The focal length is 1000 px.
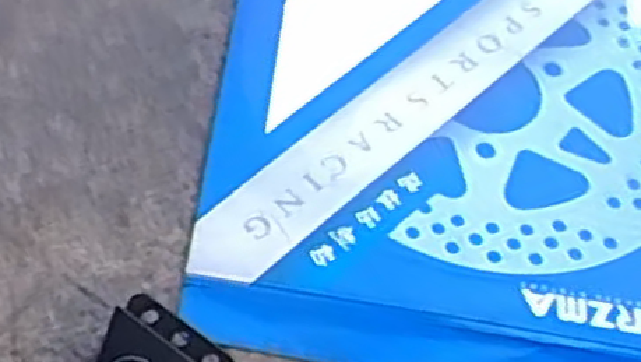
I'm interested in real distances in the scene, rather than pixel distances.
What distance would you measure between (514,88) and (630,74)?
0.06 m

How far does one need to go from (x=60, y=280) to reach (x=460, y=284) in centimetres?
16.3

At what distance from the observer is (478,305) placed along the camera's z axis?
16.42 inches

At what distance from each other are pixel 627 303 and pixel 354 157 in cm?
12.4

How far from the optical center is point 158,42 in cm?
47.2

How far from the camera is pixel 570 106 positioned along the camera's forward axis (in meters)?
0.48

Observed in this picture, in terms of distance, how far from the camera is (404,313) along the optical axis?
41.2 centimetres

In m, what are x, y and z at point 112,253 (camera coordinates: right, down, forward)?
(-0.086, 0.030, 0.411)

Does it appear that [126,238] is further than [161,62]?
No

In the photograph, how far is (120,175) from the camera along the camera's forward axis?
434mm

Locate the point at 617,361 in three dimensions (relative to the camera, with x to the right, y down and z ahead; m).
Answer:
(0.113, 0.070, 0.414)

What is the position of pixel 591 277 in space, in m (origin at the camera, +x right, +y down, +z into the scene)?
(0.107, 0.039, 0.429)

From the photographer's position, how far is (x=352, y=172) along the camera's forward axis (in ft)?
1.46

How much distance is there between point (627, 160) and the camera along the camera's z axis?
468 mm

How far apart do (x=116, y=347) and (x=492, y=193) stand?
17.9 cm

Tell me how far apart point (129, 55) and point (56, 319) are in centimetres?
13.8

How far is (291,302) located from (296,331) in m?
0.01

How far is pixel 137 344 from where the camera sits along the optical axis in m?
0.36

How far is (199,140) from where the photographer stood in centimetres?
44.8
